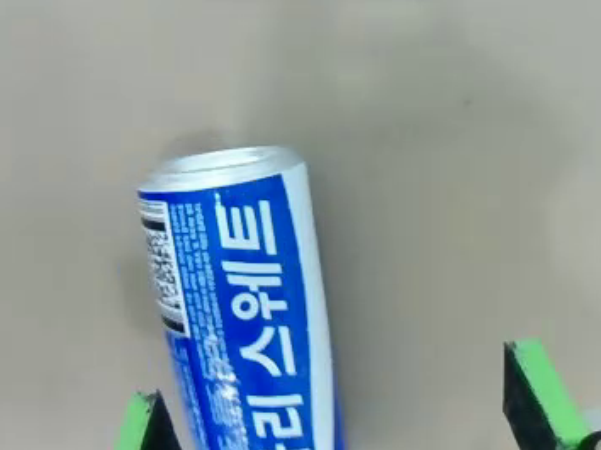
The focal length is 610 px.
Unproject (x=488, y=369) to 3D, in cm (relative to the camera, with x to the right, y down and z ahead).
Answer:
(7.1, 5.5, 22.0)

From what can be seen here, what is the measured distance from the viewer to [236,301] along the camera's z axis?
0.172 meters

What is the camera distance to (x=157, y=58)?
0.203m

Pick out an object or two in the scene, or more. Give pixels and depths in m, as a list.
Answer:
- can (241, 343): 0.174 m

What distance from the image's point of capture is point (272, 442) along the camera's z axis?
181 millimetres

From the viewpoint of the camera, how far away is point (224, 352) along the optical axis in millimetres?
175

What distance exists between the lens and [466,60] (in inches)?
7.55

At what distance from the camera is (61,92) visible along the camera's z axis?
210 mm

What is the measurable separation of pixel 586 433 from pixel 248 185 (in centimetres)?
10.8

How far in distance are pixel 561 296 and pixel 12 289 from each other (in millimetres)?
215

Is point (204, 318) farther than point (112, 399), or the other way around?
point (112, 399)

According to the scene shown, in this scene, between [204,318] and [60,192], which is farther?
[60,192]

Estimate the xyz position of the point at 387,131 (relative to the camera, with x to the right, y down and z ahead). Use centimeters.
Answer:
(2.9, -3.1, 20.1)

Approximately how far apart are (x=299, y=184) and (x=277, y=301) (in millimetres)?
35

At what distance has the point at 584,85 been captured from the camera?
0.620ft

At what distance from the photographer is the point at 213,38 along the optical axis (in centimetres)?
19.9

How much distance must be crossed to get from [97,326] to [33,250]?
4.0 centimetres

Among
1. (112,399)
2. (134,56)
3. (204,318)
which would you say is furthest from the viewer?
(112,399)
